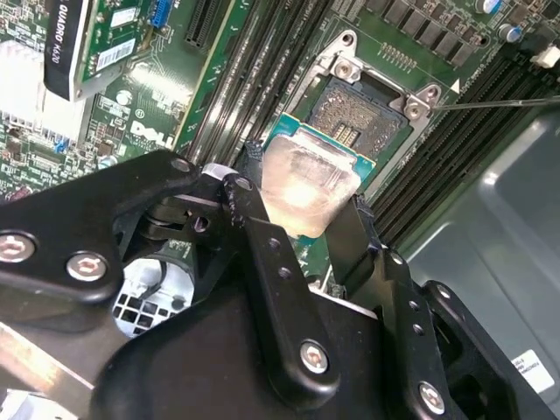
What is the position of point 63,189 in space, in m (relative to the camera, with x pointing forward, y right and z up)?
(0.073, -0.046, 0.004)

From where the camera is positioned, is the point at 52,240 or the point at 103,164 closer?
the point at 52,240

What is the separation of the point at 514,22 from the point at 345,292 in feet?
0.52

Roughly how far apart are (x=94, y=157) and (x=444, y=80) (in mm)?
209

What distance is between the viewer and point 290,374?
0.189ft

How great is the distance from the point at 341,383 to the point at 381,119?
159 millimetres

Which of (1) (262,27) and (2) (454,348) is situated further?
(1) (262,27)

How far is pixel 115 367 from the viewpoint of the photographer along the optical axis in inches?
2.10

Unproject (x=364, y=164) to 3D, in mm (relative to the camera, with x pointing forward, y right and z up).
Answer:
(143, 36, 18)

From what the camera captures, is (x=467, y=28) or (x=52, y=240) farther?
(x=467, y=28)

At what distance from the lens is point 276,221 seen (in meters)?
0.15

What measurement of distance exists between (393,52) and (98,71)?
13.7 cm

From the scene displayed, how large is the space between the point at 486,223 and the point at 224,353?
19.4cm

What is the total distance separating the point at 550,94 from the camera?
18.6 centimetres

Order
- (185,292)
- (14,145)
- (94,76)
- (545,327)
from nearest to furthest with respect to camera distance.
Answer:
(94,76) → (545,327) → (14,145) → (185,292)

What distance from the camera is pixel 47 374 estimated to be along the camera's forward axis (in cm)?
5.4

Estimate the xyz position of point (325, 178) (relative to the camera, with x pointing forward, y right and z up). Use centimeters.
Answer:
(14.3, 1.9, 1.2)

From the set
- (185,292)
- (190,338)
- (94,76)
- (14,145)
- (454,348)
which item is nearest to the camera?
(190,338)

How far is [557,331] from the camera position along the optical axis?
0.484 feet

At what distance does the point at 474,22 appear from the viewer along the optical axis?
6.63 inches

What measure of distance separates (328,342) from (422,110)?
16.1cm

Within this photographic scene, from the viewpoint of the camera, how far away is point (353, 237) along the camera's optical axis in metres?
0.14

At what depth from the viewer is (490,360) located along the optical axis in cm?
9.0
